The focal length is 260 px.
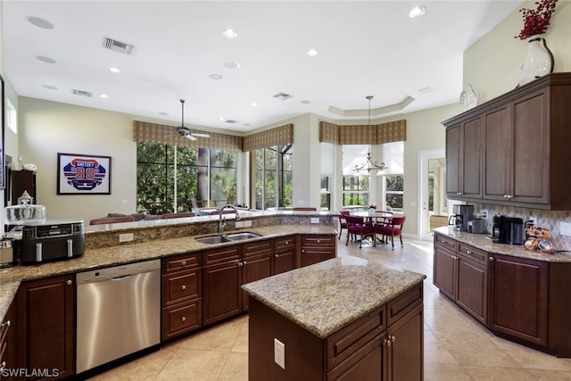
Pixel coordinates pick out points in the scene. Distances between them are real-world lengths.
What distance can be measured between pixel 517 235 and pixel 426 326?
1403 mm

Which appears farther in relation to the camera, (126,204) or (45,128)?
(126,204)

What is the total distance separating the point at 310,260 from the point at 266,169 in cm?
564

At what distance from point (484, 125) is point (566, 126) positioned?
2.69 feet

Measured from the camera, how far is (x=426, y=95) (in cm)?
572

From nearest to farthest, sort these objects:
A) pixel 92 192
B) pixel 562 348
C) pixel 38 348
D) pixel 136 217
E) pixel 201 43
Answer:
pixel 38 348 → pixel 562 348 → pixel 201 43 → pixel 136 217 → pixel 92 192

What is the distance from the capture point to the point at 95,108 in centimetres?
648

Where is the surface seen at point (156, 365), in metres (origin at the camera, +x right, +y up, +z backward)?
(-1.12, -1.51, -2.23)

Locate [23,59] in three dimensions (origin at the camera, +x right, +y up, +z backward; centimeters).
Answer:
(-408, 204, -402)

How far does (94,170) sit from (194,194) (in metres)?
2.80

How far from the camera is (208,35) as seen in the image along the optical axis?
340 centimetres

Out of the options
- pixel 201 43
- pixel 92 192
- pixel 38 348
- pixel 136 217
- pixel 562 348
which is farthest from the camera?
pixel 92 192

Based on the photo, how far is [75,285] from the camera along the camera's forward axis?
6.46ft

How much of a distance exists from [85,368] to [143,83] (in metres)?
4.66

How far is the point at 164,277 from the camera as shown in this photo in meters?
2.42

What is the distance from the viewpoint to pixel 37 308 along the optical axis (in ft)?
5.95

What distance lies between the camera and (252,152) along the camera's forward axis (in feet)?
30.8

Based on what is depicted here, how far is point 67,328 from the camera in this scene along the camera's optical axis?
1.94m

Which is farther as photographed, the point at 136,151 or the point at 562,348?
the point at 136,151

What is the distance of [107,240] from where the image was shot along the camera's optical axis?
263cm

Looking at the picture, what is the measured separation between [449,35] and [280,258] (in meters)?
3.73

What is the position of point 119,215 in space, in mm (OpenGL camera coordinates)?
(-3668, -551, -5684)
